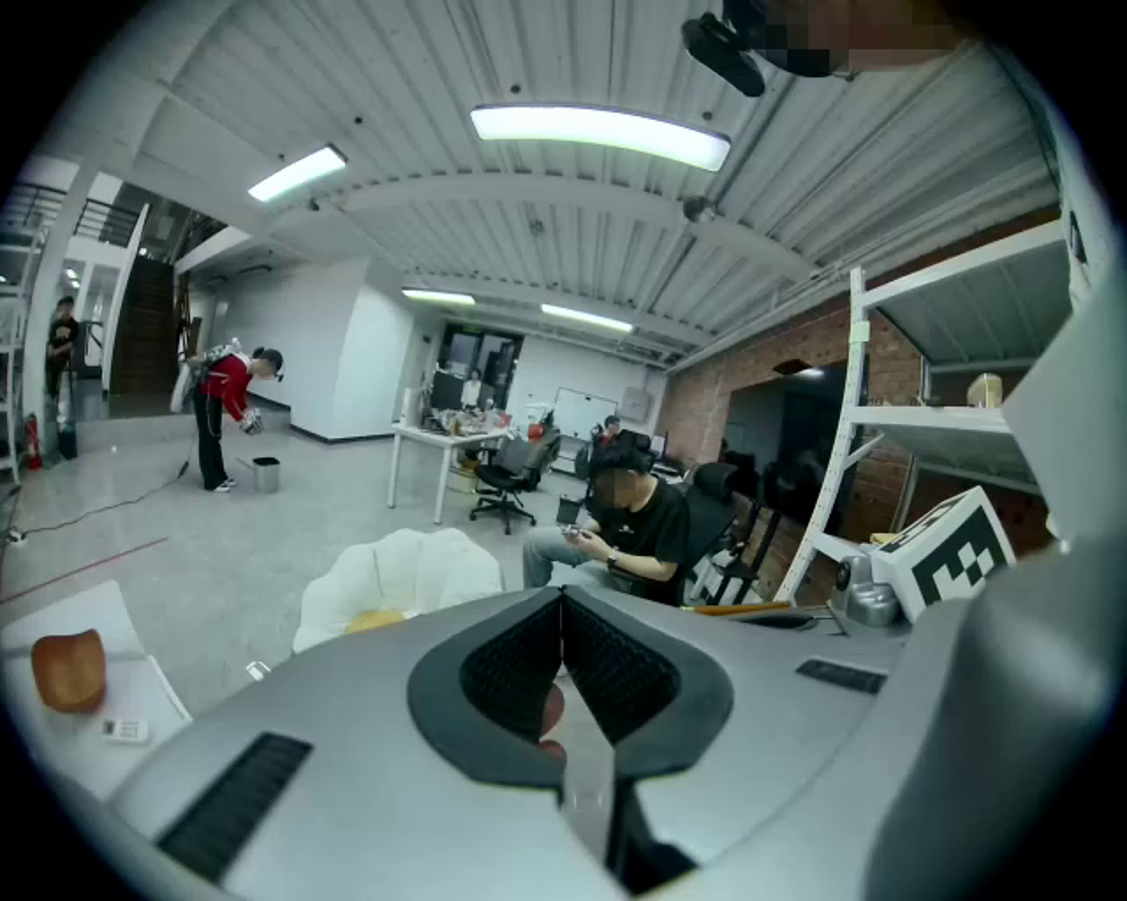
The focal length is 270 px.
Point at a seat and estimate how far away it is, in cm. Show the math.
Position in the image: (511, 477)
Endpoints: (479, 480), (529, 489)
Apparent size = √((529 - 479)² + (489 - 480)²) = 51 px
Physical size ≈ 46.8 cm
Distance = focal length · physical size / apparent size = 270 · 46.8 / 51 = 247.8 cm
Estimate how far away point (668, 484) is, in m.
1.114
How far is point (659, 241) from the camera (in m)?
1.922
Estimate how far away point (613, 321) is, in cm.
323.9
